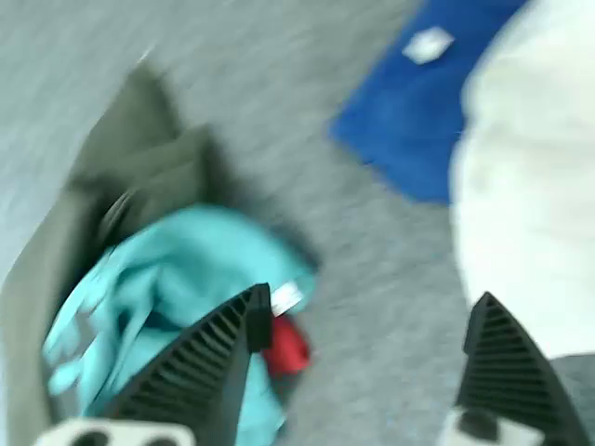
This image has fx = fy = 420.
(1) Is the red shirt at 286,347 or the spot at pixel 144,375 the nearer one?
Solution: The spot at pixel 144,375 is closer.
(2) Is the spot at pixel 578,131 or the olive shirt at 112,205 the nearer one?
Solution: The spot at pixel 578,131 is closer.
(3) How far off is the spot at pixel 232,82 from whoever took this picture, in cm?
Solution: Estimated at 29.3 centimetres.
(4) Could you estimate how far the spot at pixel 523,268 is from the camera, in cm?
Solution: That's 24.9 centimetres.
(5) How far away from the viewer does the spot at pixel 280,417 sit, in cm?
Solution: 27.5 centimetres from the camera.
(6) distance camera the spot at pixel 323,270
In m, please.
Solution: About 0.281 metres from the camera.
